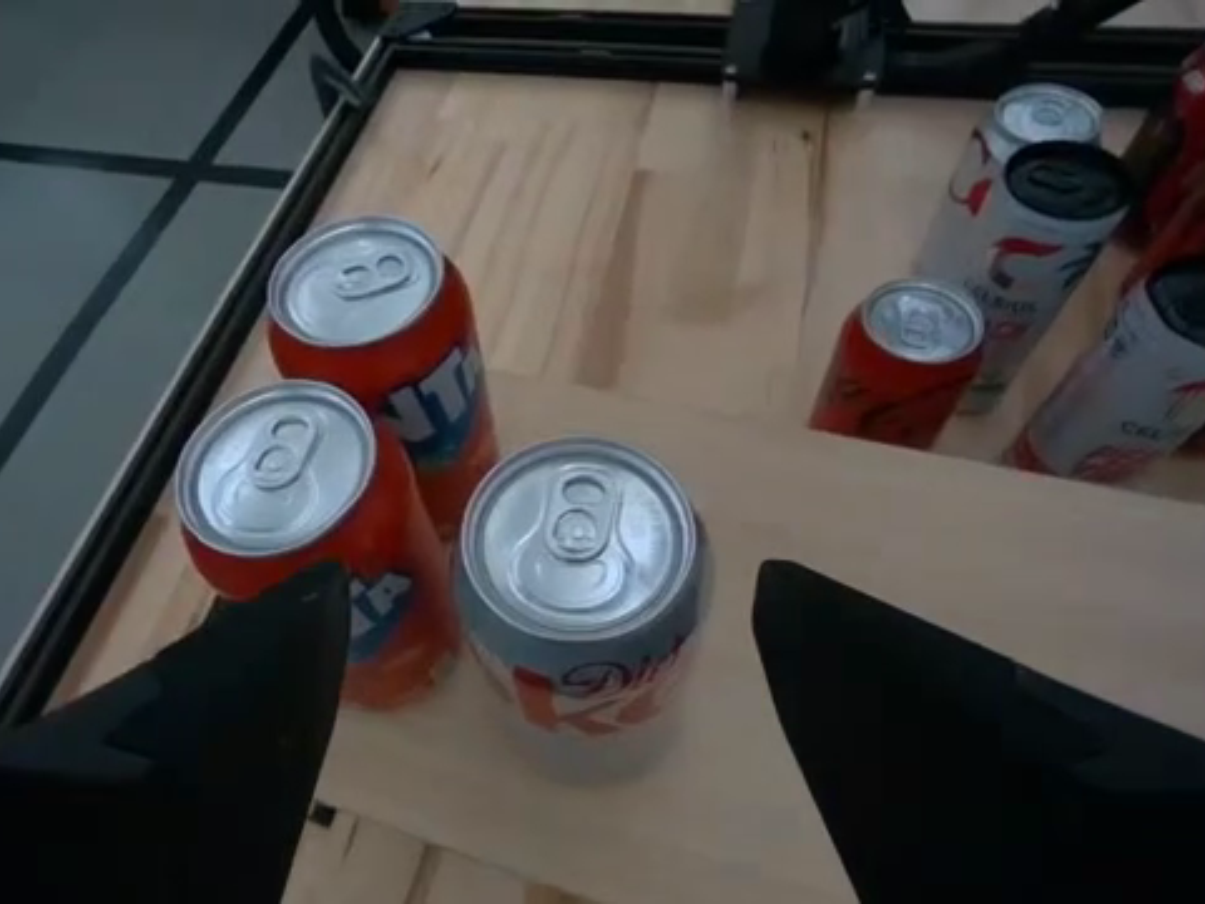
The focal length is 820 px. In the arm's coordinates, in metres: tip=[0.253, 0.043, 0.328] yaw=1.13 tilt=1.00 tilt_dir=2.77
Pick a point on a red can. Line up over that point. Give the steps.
Red can: at (907, 360)
Where the gripper would land: (587, 867)
Offset right in the image: about 0.165 m
Offset up in the image: about 0.212 m
Image right, in the arm's axes = (cos(yaw), sin(yaw)) = (cos(1.13), sin(1.13)) = (0.427, 0.904)
Image up, in the arm's axes = (-sin(yaw), cos(yaw)) = (-0.904, 0.427)
Move = offset right * image right + offset up * image up = 0.165 * (0.427, 0.904) + 0.212 * (-0.904, 0.427) = (-0.121, 0.240) m
Goal = tip + move = (0.253, 0.043) + (-0.121, 0.240) = (0.132, 0.283) m
Distance to move = sqrt((-0.121)^2 + 0.240^2) = 0.269 m
Lined up before moving (within 0.02 m)? 0.269 >= 0.02, so no
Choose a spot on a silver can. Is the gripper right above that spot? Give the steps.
Silver can: at (583, 543)
Where the gripper would land: (587, 867)
Offset right in the image: about 0.006 m
Offset up in the image: about 0.044 m
Image right, in the arm's axes = (cos(yaw), sin(yaw)) = (cos(1.13), sin(1.13)) = (0.427, 0.904)
Image up, in the arm's axes = (-sin(yaw), cos(yaw)) = (-0.904, 0.427)
Move = offset right * image right + offset up * image up = 0.006 * (0.427, 0.904) + 0.044 * (-0.904, 0.427) = (-0.037, 0.024) m
Goal = tip + move = (0.253, 0.043) + (-0.037, 0.024) = (0.216, 0.067) m
Distance to move = sqrt((-0.037)^2 + 0.024^2) = 0.044 m
Lined up (within 0.02 m)? 0.044 >= 0.02, so no
